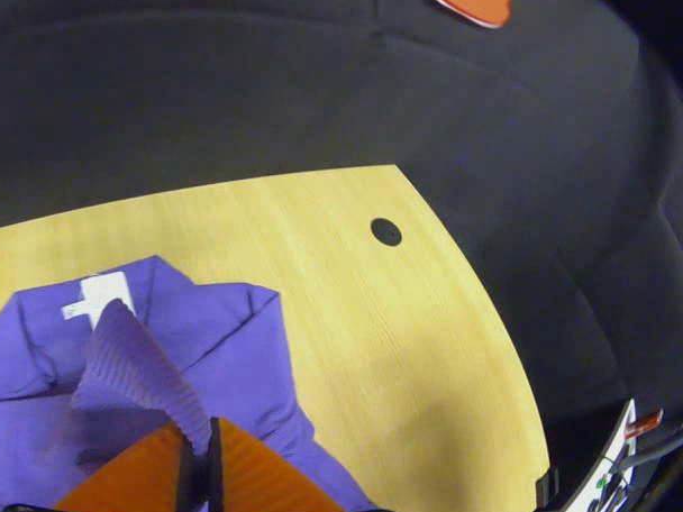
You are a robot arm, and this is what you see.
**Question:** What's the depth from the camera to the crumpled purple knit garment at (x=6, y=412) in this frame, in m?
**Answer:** About 0.204 m from the camera.

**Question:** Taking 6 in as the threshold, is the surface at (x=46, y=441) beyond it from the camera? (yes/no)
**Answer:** yes

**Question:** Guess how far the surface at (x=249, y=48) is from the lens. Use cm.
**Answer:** Somewhere near 26.9 cm.

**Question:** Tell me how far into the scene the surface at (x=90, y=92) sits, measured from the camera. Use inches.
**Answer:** Roughly 8.8 in from the viewpoint.

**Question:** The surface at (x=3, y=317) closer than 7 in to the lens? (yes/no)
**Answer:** no

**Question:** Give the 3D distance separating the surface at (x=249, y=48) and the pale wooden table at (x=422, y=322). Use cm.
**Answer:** 42.9 cm

